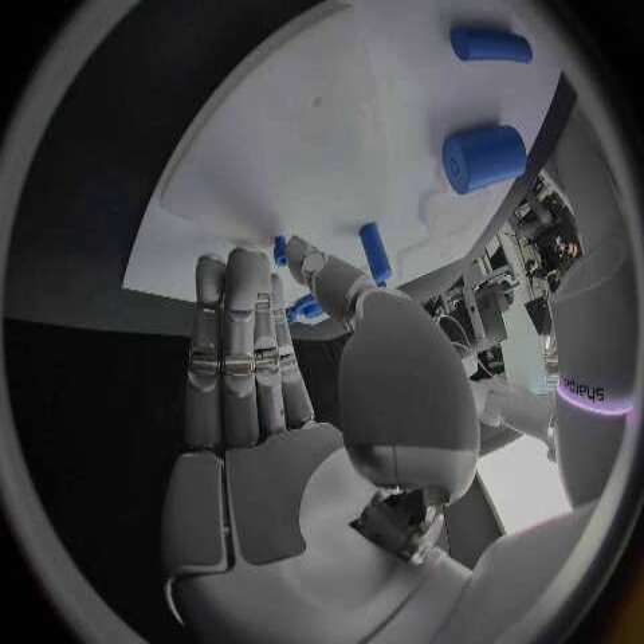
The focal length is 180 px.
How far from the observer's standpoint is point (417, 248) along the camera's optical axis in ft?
0.705

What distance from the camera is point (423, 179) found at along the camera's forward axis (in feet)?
0.375

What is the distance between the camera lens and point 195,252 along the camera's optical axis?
0.125 m

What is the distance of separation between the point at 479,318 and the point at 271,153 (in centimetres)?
155.0

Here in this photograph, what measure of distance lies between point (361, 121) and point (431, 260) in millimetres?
269

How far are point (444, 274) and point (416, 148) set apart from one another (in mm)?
412

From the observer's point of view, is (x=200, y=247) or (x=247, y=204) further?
(x=200, y=247)

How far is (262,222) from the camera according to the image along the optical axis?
0.111 meters

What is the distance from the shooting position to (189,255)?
12.6 centimetres

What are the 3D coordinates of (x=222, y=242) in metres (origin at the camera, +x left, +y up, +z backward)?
(0.075, 0.050, -0.126)

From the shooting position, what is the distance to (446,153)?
0.282 feet

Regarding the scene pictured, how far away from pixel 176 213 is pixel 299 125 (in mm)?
76

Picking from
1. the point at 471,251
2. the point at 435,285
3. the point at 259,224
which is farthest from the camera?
the point at 435,285

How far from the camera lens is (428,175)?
11.1 centimetres

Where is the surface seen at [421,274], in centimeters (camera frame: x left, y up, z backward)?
(-22.3, 7.9, -34.2)

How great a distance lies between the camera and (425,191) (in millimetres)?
127

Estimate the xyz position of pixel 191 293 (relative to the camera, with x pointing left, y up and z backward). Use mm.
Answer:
(141, 25, -173)

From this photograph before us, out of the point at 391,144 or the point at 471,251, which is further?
the point at 471,251

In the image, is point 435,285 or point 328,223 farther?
point 435,285

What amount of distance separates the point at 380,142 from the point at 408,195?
60 mm

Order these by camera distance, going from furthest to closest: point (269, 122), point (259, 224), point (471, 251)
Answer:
1. point (471, 251)
2. point (259, 224)
3. point (269, 122)

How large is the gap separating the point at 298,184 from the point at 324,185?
1.7cm

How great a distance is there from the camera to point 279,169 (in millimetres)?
84
